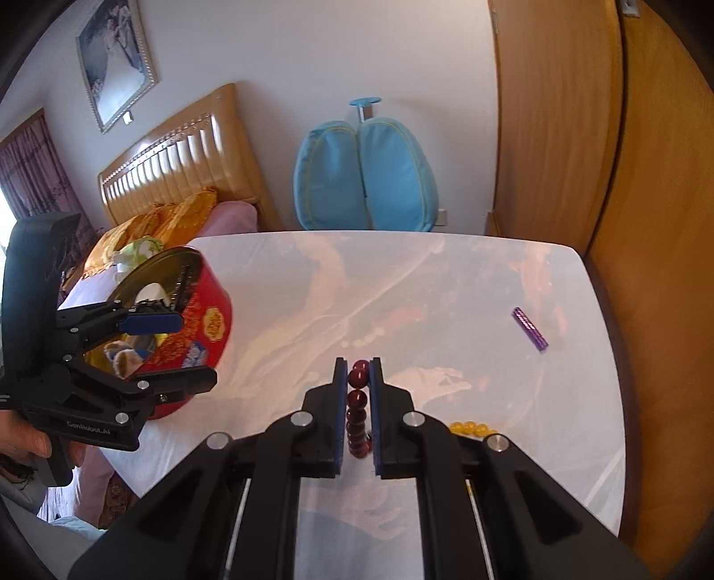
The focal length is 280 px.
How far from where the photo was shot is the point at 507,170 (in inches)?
30.38

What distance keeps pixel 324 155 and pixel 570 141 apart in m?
0.639

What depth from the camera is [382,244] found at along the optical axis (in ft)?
1.327

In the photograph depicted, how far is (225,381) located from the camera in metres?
0.287

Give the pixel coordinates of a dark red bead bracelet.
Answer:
(358, 404)

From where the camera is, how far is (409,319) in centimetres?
30.5

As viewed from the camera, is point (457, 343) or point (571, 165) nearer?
point (457, 343)

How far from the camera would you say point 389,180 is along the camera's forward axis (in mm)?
732

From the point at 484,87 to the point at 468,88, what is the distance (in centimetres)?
6.3

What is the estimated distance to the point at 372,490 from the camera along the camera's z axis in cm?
18.9

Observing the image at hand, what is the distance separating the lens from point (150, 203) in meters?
1.338

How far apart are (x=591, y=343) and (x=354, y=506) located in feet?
0.991

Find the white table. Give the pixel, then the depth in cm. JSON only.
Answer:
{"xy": [446, 277], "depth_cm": 33.7}

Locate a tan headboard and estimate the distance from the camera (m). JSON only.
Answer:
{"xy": [179, 161], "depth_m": 1.099}

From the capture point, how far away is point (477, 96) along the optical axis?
0.724 meters

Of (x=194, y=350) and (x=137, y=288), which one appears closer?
(x=194, y=350)

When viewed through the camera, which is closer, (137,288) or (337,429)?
(337,429)

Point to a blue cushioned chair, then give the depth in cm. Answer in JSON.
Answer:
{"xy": [366, 174], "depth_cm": 75.0}

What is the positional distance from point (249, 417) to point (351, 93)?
42.60 inches

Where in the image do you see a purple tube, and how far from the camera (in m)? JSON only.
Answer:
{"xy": [530, 328], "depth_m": 0.255}

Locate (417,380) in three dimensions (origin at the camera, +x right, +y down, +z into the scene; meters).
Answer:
(0.056, 0.081, 0.254)

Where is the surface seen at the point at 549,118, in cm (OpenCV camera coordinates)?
(37.9, -36.0, 35.8)
